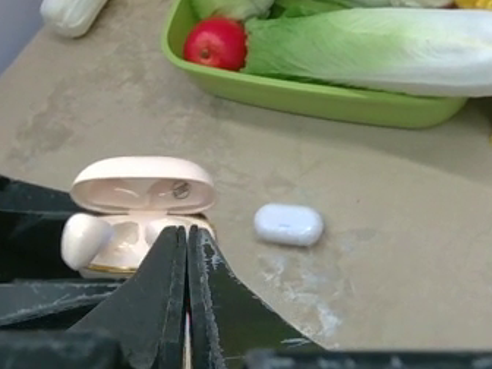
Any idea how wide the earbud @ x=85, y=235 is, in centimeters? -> 1.9 centimeters
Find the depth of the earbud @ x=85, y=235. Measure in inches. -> 7.7 inches
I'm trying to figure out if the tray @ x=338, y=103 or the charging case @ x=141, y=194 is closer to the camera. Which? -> The charging case
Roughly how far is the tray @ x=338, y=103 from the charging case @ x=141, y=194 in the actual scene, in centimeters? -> 41.1 centimeters
